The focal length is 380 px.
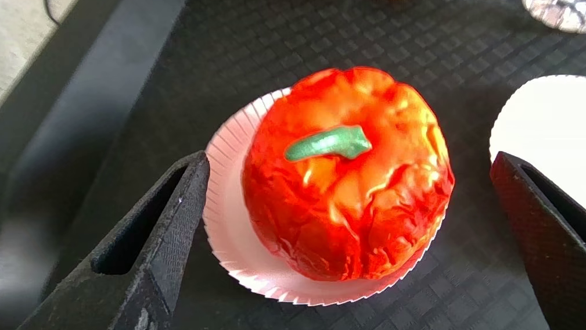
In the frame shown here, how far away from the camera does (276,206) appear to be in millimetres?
120

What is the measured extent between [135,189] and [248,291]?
8.0cm

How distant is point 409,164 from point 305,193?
3.3cm

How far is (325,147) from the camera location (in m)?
0.112

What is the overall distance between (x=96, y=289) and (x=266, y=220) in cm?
6.1

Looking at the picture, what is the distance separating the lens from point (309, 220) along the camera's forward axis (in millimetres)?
112

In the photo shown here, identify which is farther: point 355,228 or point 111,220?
point 111,220

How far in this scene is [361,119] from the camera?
12.1cm

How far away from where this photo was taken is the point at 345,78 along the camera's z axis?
0.436 feet

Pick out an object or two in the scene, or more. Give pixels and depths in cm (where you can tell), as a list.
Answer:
- black tray [274,39]
- small paper plate [227,218]
- orange-red ribbed fruit [347,179]: 11.2 cm

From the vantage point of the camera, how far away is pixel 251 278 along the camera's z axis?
0.146 meters

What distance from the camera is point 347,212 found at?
11.0 centimetres

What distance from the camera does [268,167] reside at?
121 mm

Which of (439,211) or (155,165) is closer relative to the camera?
(439,211)

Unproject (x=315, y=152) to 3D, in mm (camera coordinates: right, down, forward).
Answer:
(7, -4, 113)

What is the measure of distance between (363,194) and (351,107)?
0.031 meters

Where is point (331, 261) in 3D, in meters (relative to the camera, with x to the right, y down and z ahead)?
(0.012, 0.030, 0.115)
